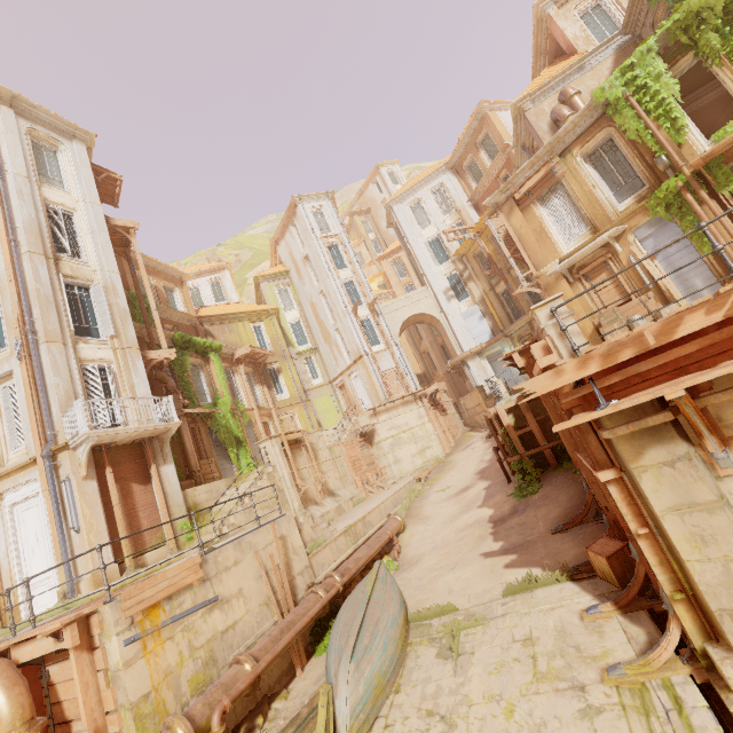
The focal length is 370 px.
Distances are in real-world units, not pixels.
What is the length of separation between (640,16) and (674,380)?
20.6 metres

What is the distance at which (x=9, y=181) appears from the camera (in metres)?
14.6

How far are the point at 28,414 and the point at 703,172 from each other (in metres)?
24.2

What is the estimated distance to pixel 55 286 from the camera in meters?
14.1

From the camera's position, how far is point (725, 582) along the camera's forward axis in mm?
4508

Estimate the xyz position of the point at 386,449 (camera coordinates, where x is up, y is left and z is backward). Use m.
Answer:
(-5.72, -1.38, -25.25)

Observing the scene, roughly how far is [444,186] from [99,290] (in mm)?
28102

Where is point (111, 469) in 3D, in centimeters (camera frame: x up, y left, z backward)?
(-349, 868, -1248)

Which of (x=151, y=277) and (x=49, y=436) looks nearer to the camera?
(x=49, y=436)

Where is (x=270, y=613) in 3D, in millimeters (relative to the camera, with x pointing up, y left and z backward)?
(-5993, 2322, -8898)

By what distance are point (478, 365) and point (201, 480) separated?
2188 centimetres

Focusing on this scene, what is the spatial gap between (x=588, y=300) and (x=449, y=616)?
1368cm

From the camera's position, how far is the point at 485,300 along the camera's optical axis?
3044cm

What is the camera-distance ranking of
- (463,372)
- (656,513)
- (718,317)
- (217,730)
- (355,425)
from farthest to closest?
(463,372) → (355,425) → (217,730) → (656,513) → (718,317)

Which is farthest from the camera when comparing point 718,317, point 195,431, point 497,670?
point 195,431

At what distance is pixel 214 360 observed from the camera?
76.8 feet

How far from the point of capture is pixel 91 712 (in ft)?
19.2

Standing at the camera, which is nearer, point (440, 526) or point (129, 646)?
point (129, 646)

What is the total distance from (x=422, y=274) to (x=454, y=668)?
29.4 m

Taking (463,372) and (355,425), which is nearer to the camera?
(355,425)

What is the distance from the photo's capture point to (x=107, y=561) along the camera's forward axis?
11312 millimetres

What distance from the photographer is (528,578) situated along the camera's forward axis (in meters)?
8.12

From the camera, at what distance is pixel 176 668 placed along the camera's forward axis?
6.67 meters
